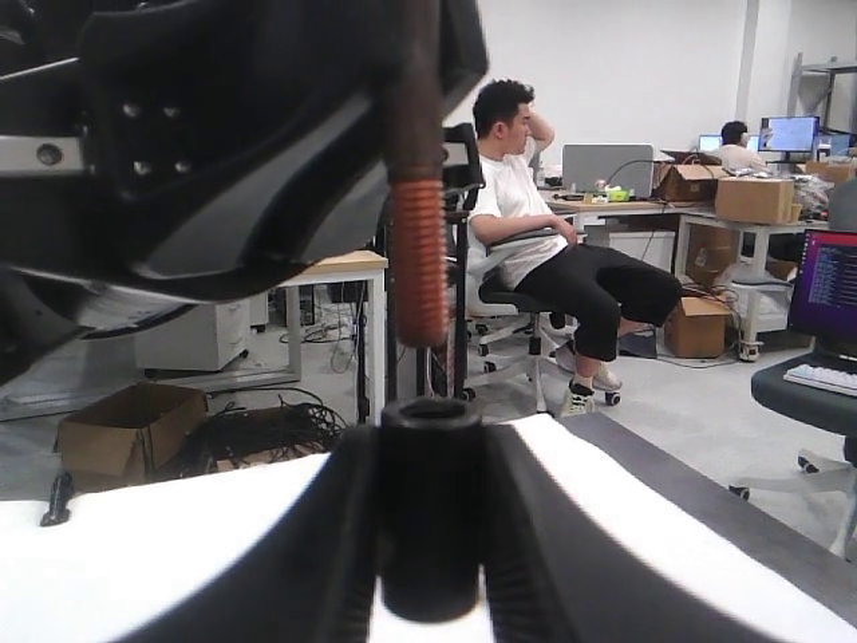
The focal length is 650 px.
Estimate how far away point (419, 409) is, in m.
0.110
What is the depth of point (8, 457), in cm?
211.6
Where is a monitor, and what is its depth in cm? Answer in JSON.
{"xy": [784, 133], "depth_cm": 546.8}
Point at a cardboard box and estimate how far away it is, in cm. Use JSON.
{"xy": [114, 442], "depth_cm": 182.1}
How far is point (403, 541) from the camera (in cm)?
10.5
